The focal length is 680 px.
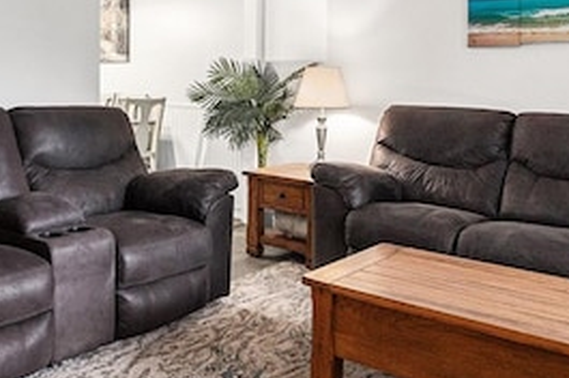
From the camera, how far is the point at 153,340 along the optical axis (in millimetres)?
3215

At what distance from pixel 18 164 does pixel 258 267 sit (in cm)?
178

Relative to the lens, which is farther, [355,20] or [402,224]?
[355,20]

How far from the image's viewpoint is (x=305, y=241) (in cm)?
451

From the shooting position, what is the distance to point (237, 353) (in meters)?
3.11

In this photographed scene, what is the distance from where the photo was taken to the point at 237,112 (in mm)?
5195

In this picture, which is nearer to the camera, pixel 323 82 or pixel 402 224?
pixel 402 224

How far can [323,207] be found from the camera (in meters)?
4.05

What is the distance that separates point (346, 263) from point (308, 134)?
2588 millimetres

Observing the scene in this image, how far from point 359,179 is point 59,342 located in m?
1.90

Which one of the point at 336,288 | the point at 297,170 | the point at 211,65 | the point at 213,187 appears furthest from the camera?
the point at 211,65

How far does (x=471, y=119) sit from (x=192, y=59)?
263 cm

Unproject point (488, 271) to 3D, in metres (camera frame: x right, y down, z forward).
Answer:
(0.80, 0.31, 2.96)

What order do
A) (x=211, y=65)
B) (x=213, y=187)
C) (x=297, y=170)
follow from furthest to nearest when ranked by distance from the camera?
1. (x=211, y=65)
2. (x=297, y=170)
3. (x=213, y=187)

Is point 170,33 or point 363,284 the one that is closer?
point 363,284

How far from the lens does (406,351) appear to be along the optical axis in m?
2.53

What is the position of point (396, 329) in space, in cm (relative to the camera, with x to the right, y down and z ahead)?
(37, 48, 255)

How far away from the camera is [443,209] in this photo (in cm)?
390

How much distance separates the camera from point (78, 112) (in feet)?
12.2

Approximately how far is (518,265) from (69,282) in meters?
2.01

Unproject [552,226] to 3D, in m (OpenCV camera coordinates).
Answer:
(1.34, 0.16, 3.74)

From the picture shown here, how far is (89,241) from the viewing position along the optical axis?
114 inches

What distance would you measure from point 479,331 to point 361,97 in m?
2.99
